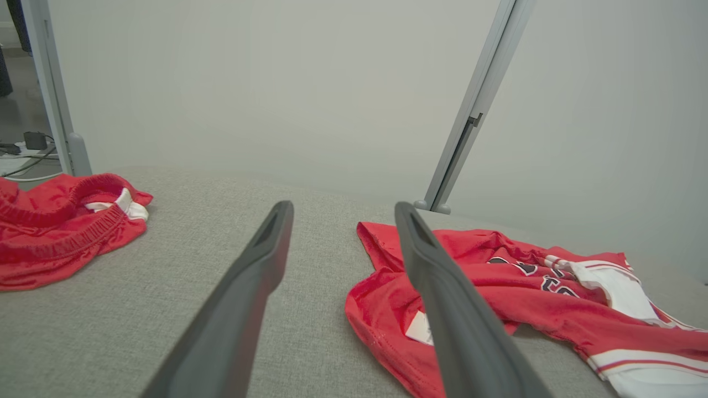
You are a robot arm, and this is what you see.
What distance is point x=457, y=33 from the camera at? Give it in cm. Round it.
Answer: approximately 58 centimetres
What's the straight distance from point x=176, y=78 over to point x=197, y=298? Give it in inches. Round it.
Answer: approximately 24 inches
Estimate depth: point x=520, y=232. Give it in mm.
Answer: approximately 464 millimetres
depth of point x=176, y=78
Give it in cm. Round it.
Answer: approximately 64 centimetres
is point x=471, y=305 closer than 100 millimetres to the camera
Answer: yes
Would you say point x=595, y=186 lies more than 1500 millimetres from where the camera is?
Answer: no
